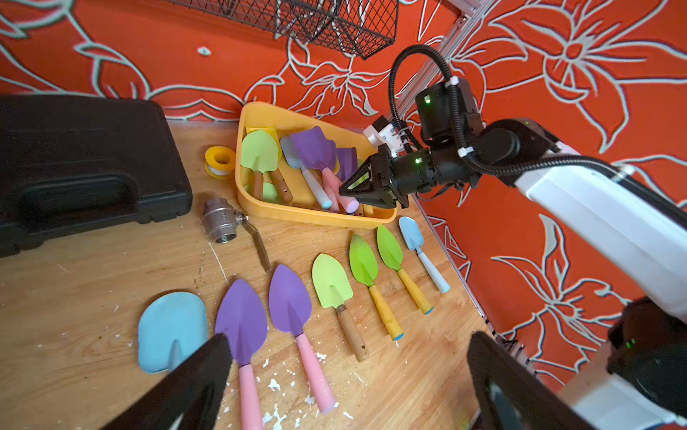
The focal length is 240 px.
**Question:** What is the depth value of the black case at x=73, y=160, in cm? Tell me briefly.
**Answer:** Around 30.8 centimeters.

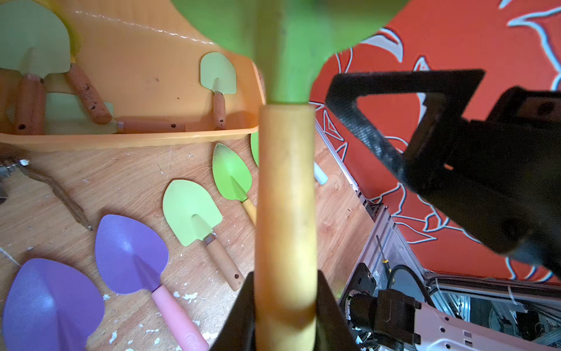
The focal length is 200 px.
**Question:** What is the depth value of the shovel at x=285, y=182, in cm? Tell me briefly.
**Answer:** Around 6.6 centimeters.

